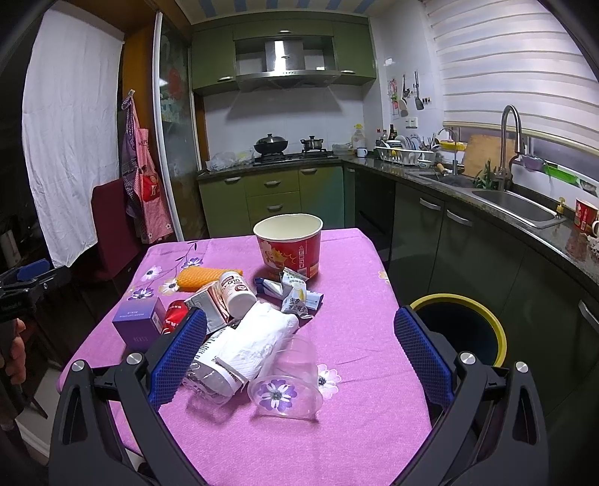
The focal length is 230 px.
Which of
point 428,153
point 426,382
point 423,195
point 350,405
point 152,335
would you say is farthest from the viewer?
point 428,153

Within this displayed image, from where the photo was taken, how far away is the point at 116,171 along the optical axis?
1.09 meters

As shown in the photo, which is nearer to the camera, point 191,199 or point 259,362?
point 259,362

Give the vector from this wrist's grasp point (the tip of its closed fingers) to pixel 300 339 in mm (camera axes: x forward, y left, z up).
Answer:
(182, -3, -94)

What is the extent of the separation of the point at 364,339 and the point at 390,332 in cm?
4.2

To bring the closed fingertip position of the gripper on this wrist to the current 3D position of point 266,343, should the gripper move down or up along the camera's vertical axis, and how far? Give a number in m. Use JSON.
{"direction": "down", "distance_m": 0.084}

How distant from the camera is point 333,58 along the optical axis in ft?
5.38

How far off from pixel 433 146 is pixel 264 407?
171.0cm

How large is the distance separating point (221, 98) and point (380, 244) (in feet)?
6.86

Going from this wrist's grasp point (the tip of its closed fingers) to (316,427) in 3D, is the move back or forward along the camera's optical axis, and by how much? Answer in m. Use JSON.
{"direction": "forward", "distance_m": 0.065}

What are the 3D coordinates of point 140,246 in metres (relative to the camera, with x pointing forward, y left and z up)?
(1.423, 1.158, 0.008)

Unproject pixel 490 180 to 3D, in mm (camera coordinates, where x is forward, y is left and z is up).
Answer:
(788, -918, 322)

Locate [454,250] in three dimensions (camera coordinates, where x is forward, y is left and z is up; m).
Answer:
(0.728, -0.587, -0.011)

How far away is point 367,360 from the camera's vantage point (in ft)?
0.89

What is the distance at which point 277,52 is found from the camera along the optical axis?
1591mm

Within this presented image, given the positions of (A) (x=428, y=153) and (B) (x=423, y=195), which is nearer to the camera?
(B) (x=423, y=195)

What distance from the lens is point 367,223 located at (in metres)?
1.59

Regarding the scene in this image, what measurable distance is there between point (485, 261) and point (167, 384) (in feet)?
2.70

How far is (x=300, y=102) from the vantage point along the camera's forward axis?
2.07 m

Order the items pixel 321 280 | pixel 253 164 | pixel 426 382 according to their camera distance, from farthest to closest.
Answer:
1. pixel 253 164
2. pixel 321 280
3. pixel 426 382

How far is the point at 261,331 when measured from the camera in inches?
11.04

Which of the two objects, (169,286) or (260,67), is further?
(260,67)

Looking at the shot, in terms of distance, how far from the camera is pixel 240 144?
2.19 m

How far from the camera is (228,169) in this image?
1.89m

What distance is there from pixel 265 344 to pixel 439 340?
0.765 feet

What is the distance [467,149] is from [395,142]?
2.005ft

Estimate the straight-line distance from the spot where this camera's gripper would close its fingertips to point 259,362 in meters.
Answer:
0.16
